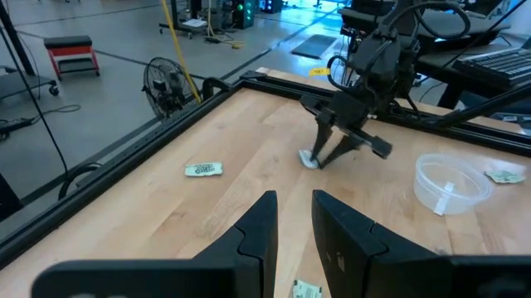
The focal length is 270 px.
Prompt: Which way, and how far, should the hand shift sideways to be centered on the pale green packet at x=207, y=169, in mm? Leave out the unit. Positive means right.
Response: -112

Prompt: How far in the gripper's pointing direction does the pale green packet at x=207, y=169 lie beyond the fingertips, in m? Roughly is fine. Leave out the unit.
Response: 0.32

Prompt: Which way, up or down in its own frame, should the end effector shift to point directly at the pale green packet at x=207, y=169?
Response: down

